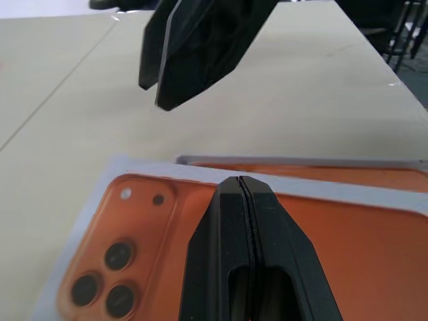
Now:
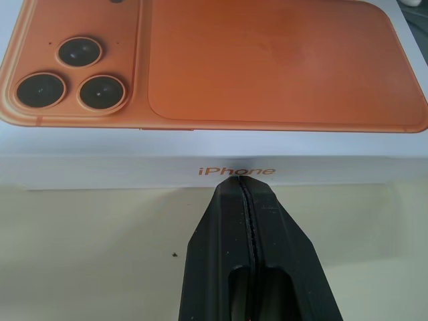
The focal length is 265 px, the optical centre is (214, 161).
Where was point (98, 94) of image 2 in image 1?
moved
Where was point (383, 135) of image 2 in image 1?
out of view
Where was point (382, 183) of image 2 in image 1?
out of view
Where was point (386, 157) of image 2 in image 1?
out of view
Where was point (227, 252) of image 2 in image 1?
on the gripper
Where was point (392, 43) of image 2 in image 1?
out of view
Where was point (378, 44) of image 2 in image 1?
out of view
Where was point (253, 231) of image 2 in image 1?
on the gripper
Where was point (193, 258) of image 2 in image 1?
on the gripper
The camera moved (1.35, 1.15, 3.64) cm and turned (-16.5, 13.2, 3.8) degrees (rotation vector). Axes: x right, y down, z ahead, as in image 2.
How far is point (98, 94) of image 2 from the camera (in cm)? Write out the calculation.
In image 1: it moved, so can't triangulate
Depth by eye: about 8.2 cm
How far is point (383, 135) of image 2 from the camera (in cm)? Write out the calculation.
In image 1: out of view, so can't triangulate
Depth by eye: about 9.2 cm
